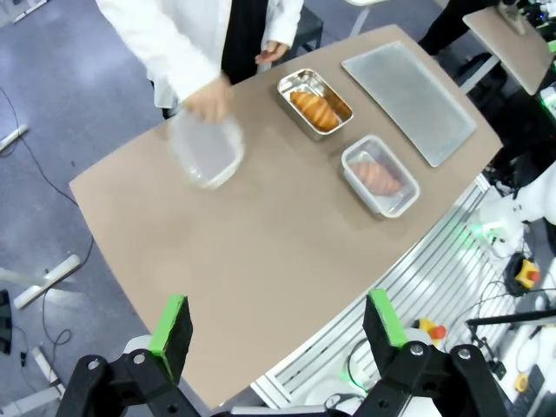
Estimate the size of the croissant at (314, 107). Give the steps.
Actual size ≈ 12.5 cm
Opposite edges: (300, 92), (334, 128)
Size in the image = sqrt((334 - 300)^2 + (128 - 92)^2) = 50 px
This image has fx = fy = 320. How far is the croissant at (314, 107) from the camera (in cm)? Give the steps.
Depth = focal length * actual size / size in the image = 320 * 12.5 / 50 = 80.0 cm
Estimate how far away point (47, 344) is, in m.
1.231
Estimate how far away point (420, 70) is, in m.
0.920
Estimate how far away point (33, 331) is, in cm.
123.0
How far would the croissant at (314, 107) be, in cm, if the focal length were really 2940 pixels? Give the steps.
Depth = focal length * actual size / size in the image = 2940 * 12.5 / 50 = 735.0 cm
